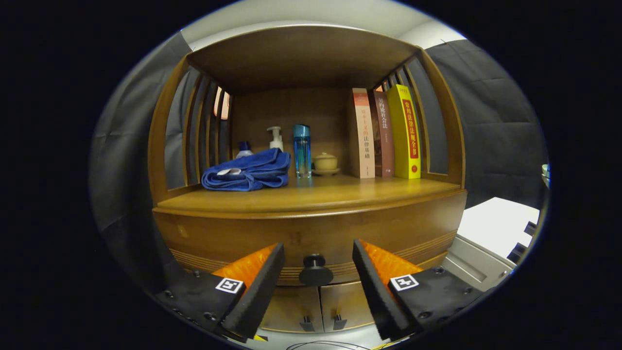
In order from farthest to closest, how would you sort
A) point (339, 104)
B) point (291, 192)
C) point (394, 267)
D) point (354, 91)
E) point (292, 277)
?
point (339, 104) > point (354, 91) > point (291, 192) > point (292, 277) > point (394, 267)

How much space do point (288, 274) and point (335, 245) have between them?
80 millimetres

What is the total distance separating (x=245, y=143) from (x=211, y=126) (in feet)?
0.46

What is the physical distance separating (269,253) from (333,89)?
62.4 centimetres

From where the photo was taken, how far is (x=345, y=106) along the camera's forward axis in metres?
0.52

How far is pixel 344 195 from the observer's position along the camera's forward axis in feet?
0.74

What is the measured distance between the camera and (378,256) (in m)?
0.10

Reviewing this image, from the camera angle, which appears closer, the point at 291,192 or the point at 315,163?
the point at 291,192

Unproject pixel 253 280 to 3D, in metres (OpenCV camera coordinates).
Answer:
(-0.040, 0.073, 0.077)

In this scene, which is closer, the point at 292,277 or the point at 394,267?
the point at 394,267

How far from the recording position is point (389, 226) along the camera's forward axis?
18.8 cm

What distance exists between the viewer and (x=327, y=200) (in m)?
0.21

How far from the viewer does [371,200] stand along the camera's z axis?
194 millimetres

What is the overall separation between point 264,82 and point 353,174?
0.47 meters

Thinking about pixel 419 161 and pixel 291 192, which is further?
pixel 419 161

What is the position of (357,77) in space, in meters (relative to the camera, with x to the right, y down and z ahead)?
(0.142, -0.406, 0.417)

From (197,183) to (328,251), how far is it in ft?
1.15

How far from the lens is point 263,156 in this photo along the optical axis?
0.34m

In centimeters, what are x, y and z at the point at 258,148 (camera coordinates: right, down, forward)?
(-19.8, -12.9, 51.8)

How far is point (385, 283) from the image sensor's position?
69 millimetres

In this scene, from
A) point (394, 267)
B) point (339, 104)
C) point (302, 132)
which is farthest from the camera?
point (339, 104)

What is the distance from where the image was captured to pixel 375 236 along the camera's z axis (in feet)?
0.61

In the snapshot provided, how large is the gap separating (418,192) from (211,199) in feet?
1.10
